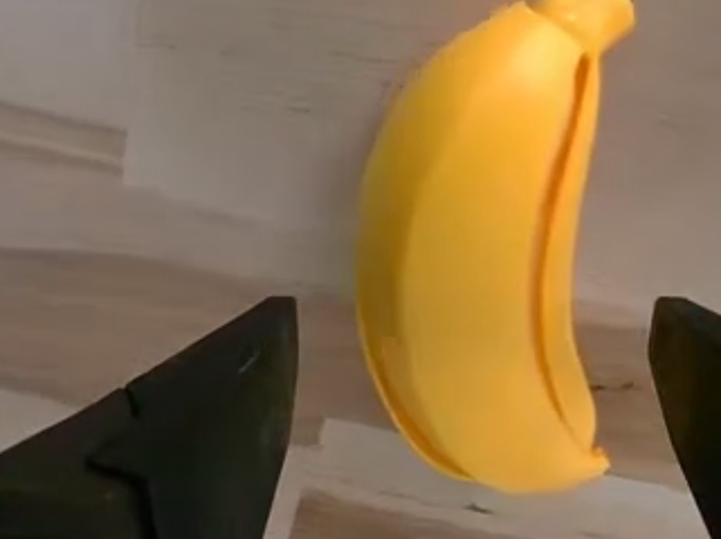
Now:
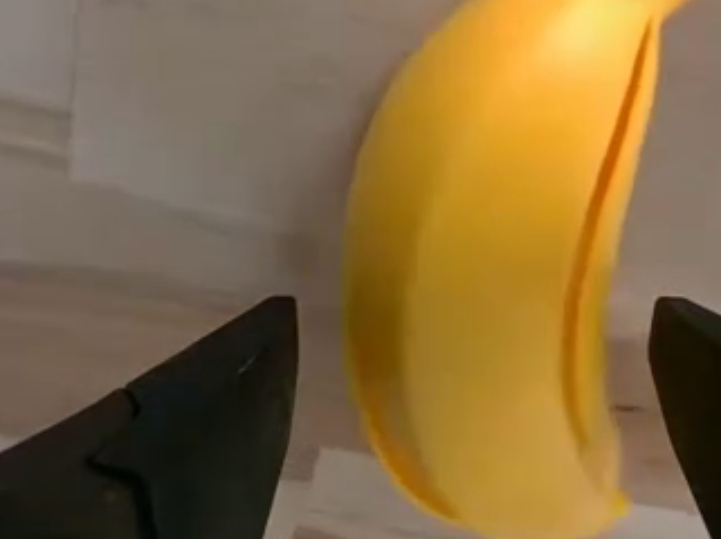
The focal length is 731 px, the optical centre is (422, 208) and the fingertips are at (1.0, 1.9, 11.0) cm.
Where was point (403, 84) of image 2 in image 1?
[398, 110]
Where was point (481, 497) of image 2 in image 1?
[476, 454]
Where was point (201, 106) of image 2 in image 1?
[231, 126]
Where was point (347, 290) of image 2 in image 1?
[356, 278]
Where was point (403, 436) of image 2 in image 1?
[408, 397]
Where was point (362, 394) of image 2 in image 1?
[373, 359]
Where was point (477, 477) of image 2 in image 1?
[473, 437]
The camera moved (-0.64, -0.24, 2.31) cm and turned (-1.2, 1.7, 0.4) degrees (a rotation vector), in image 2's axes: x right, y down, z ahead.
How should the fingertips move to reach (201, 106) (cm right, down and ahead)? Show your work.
Same point in image 1: (231, 126)
Lens distortion: small
Without the rotation = (231, 126) rotated by (1.2, -1.7, -0.4) degrees = (206, 111)
Shift in x = 206 - 201 = 5 px, too small to triangulate
Estimated depth ~ 10.3 cm
Right of the camera = (x - centre x) * depth / focal length = (201 - 422) * 10.3 / 731 = -3.1 cm
Down from the camera = (y - centre y) * depth / focal length = (106 - 208) * 10.3 / 731 = -1.4 cm
From the fingertips = (right, down, depth) - fingertips = (-3.1, -1.4, 10.3) - (1.0, 1.9, 11.0) = (-4.1, -3.3, -0.7) cm
Between the fingers? no
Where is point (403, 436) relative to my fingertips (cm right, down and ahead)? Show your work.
Same point in image 1: (408, 397)
Lens distortion: small
Without the rotation = (408, 397) rotated by (1.2, -1.7, -0.4) degrees = (388, 381)
Shift in y = 381 - 436 = -55 px
Pixels from centre = 381 - 208 = 173 px
Depth = (focal length * move down - pixels from centre * move ahead) / shift = (731 * (-0.24) - 173 * 2.31) / (-55) = (-175.44 - 399.63) / (-55) = -575.07 / (-55) = 10.5 cm
Right of the camera = (x - centre x) * depth / focal length = (403 - 422) * 10.5 / 731 = -0.3 cm
Down from the camera = (y - centre y) * depth / focal length = (436 - 208) * 10.5 / 731 = 3.3 cm
From the fingertips = (right, down, depth) - fingertips = (-0.3, 3.3, 10.5) - (1.0, 1.9, 11.0) = (-1.3, 1.4, -0.5) cm
Between the fingers? maybe
